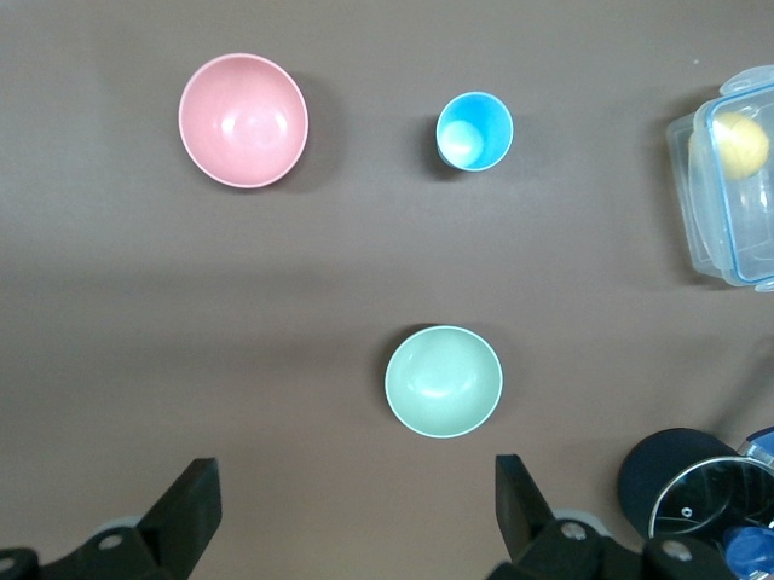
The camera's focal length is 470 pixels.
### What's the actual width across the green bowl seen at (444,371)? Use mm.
about 136 millimeters

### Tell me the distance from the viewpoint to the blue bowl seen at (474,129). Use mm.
about 535 millimeters

